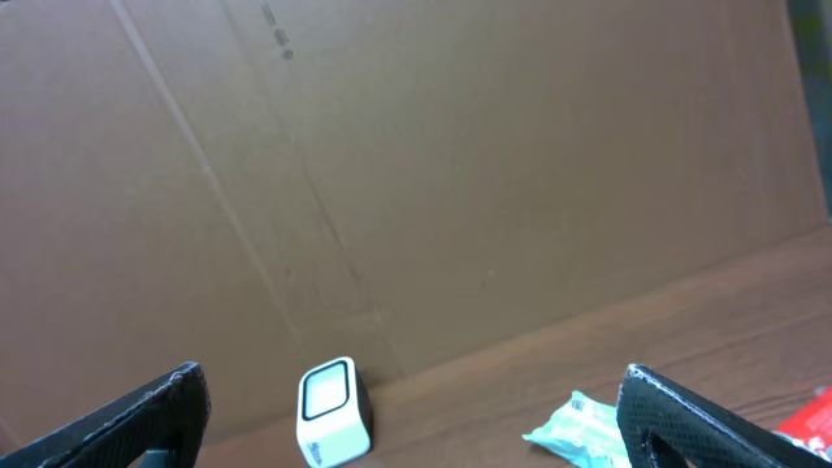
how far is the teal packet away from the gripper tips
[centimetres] 39.3 cm.
